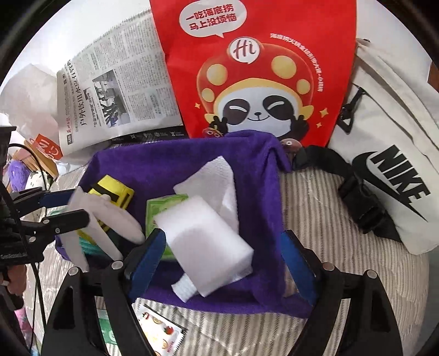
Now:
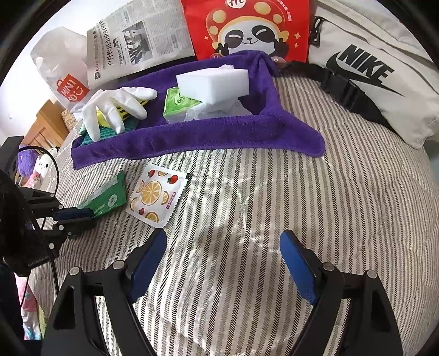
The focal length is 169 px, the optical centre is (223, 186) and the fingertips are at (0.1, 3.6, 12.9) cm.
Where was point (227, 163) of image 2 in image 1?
[219, 325]
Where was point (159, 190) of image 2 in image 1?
[158, 337]
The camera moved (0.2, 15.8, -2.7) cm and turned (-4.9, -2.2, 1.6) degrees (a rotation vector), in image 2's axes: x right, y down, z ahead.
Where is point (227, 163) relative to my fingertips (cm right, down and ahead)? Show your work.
In image 1: (219, 325)
Lens distortion: too large to triangulate
Depth ~ 17.1 cm
Right of the camera = (x - centre x) * depth / focal length = (227 - 223) * 17.1 / 169 = 0.4 cm
Down from the camera = (y - centre y) * depth / focal length = (163 - 186) * 17.1 / 169 = -2.3 cm
Offset = (right, down, depth) - fingertips = (0.4, -2.3, 17.1) - (0.1, 3.6, 12.9) = (0.3, -5.9, 4.2) cm
Is that point where the fingertips would close? no
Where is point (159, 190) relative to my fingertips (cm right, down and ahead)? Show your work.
In image 1: (158, 337)
Lens distortion: too large to triangulate
Depth ~ 16.9 cm
Right of the camera ~ -6.7 cm
Down from the camera ~ 0.5 cm
Offset = (right, down, depth) - fingertips = (-6.7, 0.5, 16.9) - (0.1, 3.6, 12.9) = (-6.8, -3.1, 4.0) cm
Is that point where the fingertips would close? no
